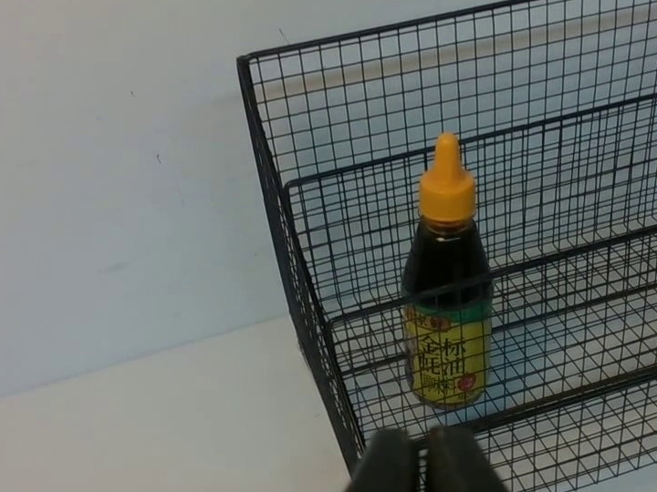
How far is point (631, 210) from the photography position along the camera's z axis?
0.705m

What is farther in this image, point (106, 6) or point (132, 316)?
point (132, 316)

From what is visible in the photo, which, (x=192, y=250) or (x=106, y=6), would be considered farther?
(x=192, y=250)

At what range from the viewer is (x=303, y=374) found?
626mm

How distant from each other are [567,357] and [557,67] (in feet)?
0.719

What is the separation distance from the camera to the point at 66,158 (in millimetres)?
558

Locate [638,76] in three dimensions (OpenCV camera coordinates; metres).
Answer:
(0.245, -0.135, 0.643)

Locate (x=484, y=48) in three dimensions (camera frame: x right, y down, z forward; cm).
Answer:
(11.3, -14.2, 59.2)

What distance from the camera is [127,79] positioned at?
21.23 inches

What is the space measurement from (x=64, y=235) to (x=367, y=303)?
23.4 centimetres

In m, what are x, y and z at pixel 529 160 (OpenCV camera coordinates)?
(0.160, -0.068, 0.647)

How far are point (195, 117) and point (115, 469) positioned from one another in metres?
0.245

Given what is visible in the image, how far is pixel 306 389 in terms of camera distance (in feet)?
2.009

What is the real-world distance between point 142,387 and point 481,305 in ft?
0.954

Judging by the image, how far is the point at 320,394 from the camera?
58.6 cm

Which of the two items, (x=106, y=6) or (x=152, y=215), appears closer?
(x=106, y=6)

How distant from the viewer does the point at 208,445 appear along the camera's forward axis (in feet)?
1.896

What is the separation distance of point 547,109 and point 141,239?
1.053 ft

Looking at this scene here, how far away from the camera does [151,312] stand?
0.641 metres

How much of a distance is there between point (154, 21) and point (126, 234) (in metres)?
0.154

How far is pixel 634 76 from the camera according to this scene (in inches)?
25.26
